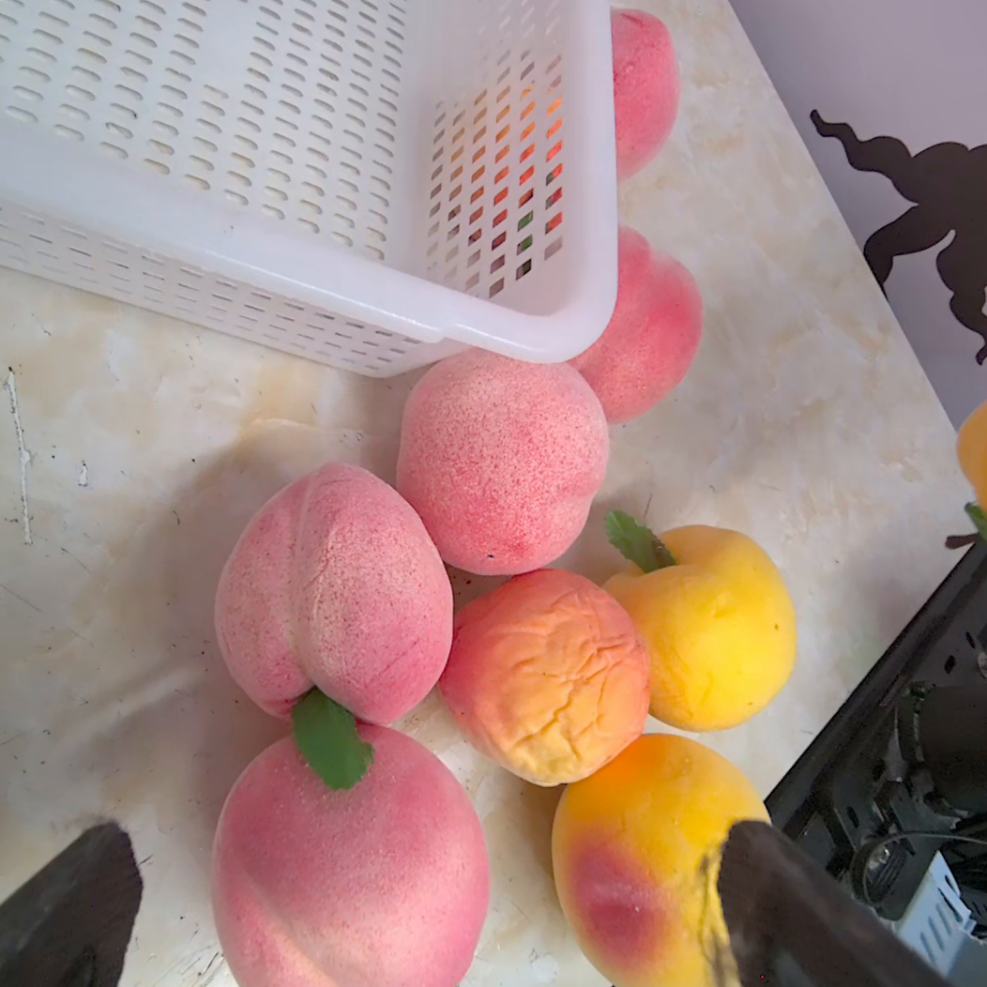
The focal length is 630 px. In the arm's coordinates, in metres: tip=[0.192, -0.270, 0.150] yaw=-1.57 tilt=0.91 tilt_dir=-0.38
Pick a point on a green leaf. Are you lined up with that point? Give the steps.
Green leaf: at (335, 752)
Going straight down, the gripper lands at: (297, 820)
Gap right in the image: about 0.008 m
Gap up in the image: about 0.014 m
Image right, in the arm's axes = (cos(yaw), sin(yaw)) = (cos(-1.57), sin(-1.57)) = (0.001, -1.000)
Image up, in the arm's axes = (-sin(yaw), cos(yaw)) = (1.000, 0.001)
Move = gap right * image right + gap up * image up = 0.008 * (0.001, -1.000) + 0.014 * (1.000, 0.001) = (0.014, -0.008) m
New position = tip + move = (0.192, -0.270) + (0.014, -0.008) = (0.206, -0.278) m
Distance to move = sqrt(0.014^2 + (-0.008)^2) = 0.016 m
Lined up (within 0.02 m)? 0.016 < 0.02, so yes
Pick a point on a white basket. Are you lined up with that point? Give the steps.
White basket: at (273, 150)
Going straight down, the gripper lands at: (297, 820)
Gap right in the image: about -0.013 m
Gap up in the image: about 0.250 m
Image right, in the arm's axes = (cos(yaw), sin(yaw)) = (cos(-1.57), sin(-1.57)) = (0.001, -1.000)
Image up, in the arm's axes = (-sin(yaw), cos(yaw)) = (1.000, 0.001)
Move = gap right * image right + gap up * image up = -0.013 * (0.001, -1.000) + 0.250 * (1.000, 0.001) = (0.250, 0.013) m
New position = tip + move = (0.192, -0.270) + (0.250, 0.013) = (0.442, -0.257) m
Distance to move = sqrt(0.250^2 + 0.013^2) = 0.250 m
Lined up (within 0.02 m)? 0.250 >= 0.02, so no
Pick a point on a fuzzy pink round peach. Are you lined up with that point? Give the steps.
Fuzzy pink round peach: at (335, 588)
Going straight down, the gripper lands at: (297, 820)
Gap right in the image: about 0.006 m
Gap up in the image: about 0.054 m
Image right, in the arm's axes = (cos(yaw), sin(yaw)) = (cos(-1.57), sin(-1.57)) = (0.001, -1.000)
Image up, in the arm's axes = (-sin(yaw), cos(yaw)) = (1.000, 0.001)
Move = gap right * image right + gap up * image up = 0.006 * (0.001, -1.000) + 0.054 * (1.000, 0.001) = (0.054, -0.006) m
New position = tip + move = (0.192, -0.270) + (0.054, -0.006) = (0.246, -0.276) m
Distance to move = sqrt(0.054^2 + (-0.006)^2) = 0.054 m
Lined up (within 0.02 m)? 0.054 >= 0.02, so no
